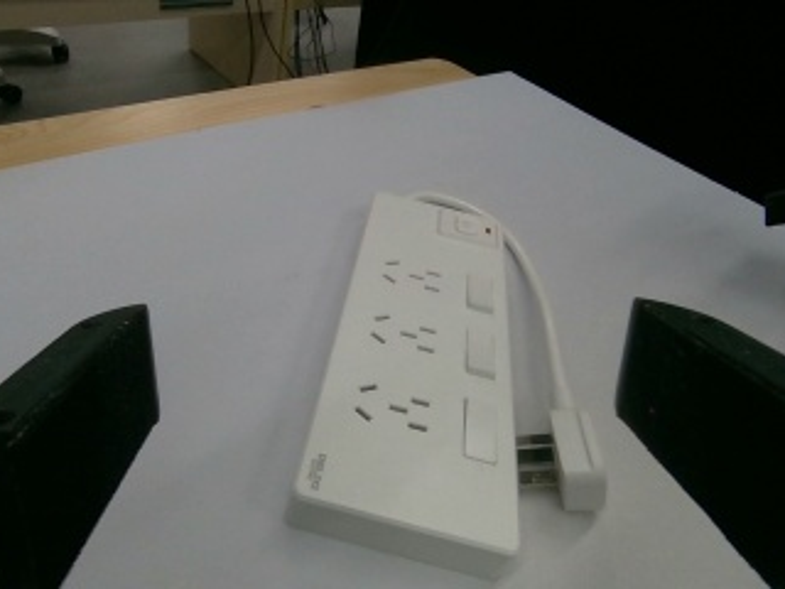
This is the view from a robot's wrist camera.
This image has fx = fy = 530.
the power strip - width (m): 0.083
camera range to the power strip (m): 0.203
